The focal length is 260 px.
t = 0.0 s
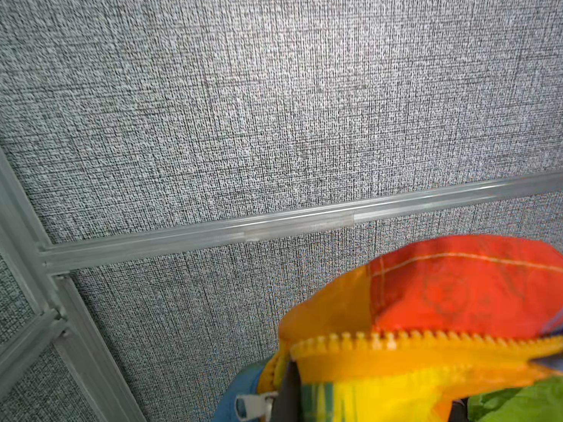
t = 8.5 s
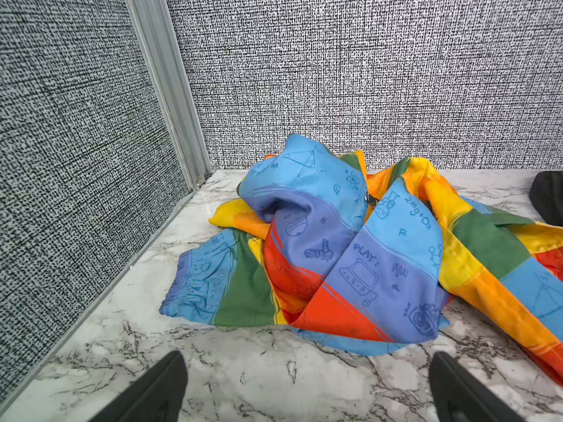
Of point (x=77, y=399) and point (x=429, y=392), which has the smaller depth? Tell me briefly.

Pretty sure it's point (x=429, y=392).

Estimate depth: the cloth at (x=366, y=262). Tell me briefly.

Depth: 18.0 centimeters.

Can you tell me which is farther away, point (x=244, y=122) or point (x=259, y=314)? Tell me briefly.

Point (x=244, y=122), I'd say.

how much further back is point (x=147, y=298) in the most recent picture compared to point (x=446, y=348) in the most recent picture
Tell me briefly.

About 7.8 centimeters.

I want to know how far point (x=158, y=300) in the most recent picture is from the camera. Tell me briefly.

Looks like 26.2 centimeters.

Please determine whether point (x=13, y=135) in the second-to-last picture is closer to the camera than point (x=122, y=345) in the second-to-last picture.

Yes

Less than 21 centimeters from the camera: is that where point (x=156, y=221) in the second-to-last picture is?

No

